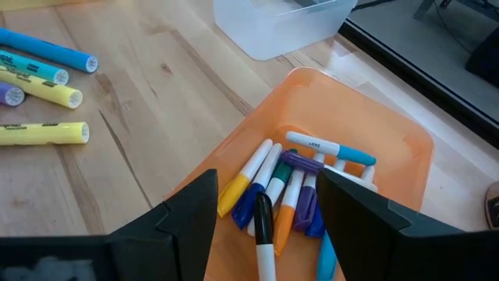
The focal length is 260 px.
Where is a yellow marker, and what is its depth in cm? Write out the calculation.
Position in the image: (49, 133)
Edges: (44, 124), (45, 144)
Apparent size = sqrt((45 - 44)**2 + (144 - 124)**2) = 20 px
Real size ~ 1.7 cm
Depth = focal length * real size / apparent size = 260 * 1.7 / 20 = 22.1 cm
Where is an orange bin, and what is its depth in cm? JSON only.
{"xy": [313, 106], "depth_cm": 24.9}
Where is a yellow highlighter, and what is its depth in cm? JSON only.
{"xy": [235, 190], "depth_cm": 20.7}
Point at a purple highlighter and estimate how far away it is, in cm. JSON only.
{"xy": [307, 200], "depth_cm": 21.1}
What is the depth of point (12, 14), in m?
0.310
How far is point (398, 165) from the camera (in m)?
0.230
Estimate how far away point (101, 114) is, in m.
0.246
